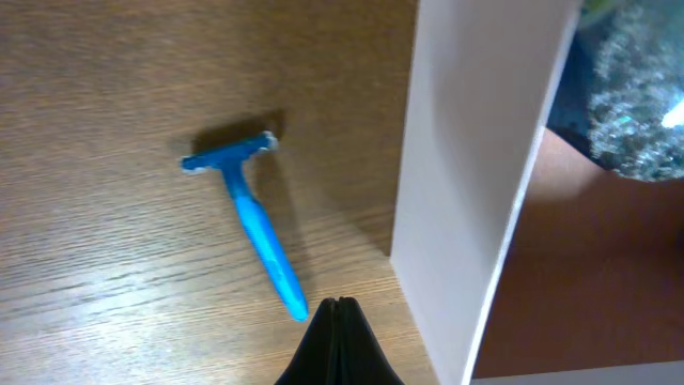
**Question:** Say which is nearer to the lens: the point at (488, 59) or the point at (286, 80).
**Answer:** the point at (488, 59)

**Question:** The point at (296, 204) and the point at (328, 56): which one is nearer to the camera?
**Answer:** the point at (328, 56)

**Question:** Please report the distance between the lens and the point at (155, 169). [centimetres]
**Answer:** 16.5 cm

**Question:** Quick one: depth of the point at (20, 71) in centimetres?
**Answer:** 14.1 cm

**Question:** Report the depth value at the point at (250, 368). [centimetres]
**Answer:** 23.3 cm

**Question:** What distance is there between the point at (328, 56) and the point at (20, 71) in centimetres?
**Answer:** 12.6 cm

